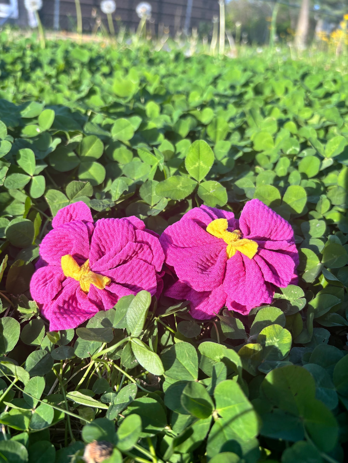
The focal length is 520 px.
**Question:** Please report the distance between the lens and the yellow fabric bow @ (232,239). Use inches.
**Answer:** 13.9 inches

**Question:** Could you figure out which of the dandelion stem @ (40,30) and the textured fabric petal @ (199,299) is farther away?
**Answer:** The dandelion stem

**Question:** How far back from the lens is the flower hair clip @ (229,257), in inches?
**Answer:** 14.0 inches

**Question:** Distance of the yellow fabric bow @ (232,239) relative to the textured fabric petal @ (199,299), in inches?
**Answer:** 1.8 inches

**Question:** Find the distance between the spot at pixel (61,285) and the camera. Use inches.
**Answer:** 13.7 inches

**Question:** Hey, which is nearer the camera, the spot at pixel (111,365) or the spot at pixel (154,208)?
**Answer:** The spot at pixel (111,365)

**Question:** Give the depth of the spot at pixel (189,336) relative to the camera. Use inches.
**Answer:** 13.6 inches

**Question:** Please compute the straight-line distance between the flower hair clip @ (229,257) and the dandelion stem @ (40,30). Use inches.
**Answer:** 41.0 inches

